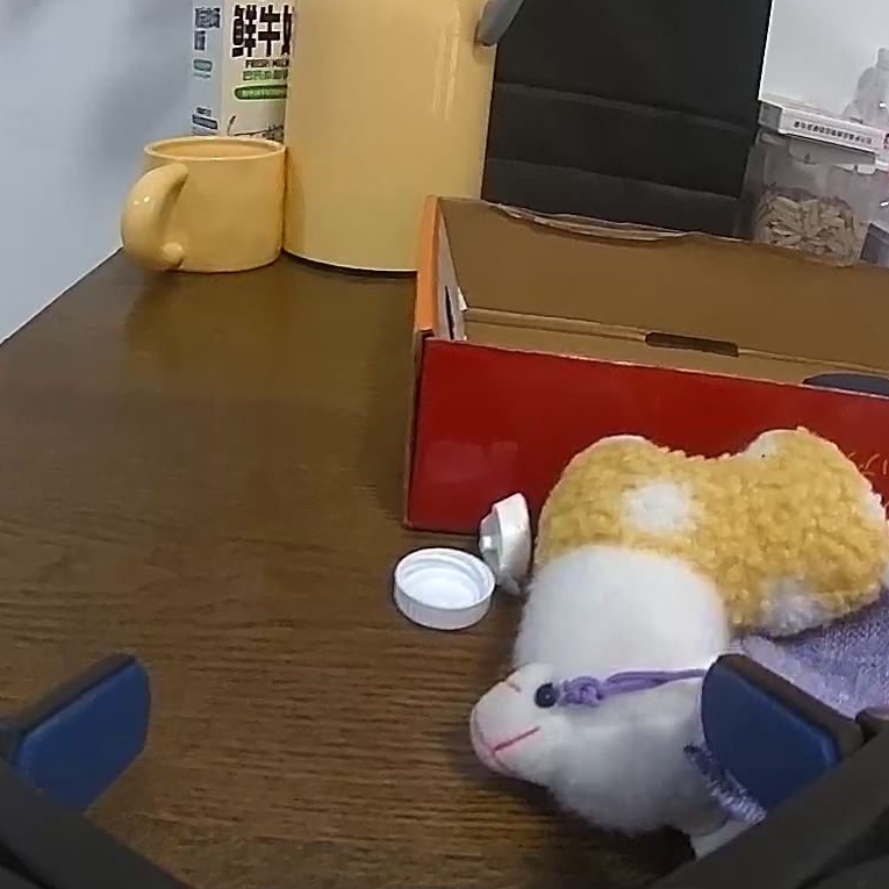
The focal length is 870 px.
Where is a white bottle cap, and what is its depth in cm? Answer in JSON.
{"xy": [442, 587], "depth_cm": 25.8}
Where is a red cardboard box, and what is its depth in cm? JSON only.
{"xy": [642, 309], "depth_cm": 49.0}
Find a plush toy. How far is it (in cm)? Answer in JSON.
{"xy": [661, 551], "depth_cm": 21.3}
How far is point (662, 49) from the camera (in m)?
0.62
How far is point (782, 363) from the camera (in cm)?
49.3
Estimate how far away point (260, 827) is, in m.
0.19
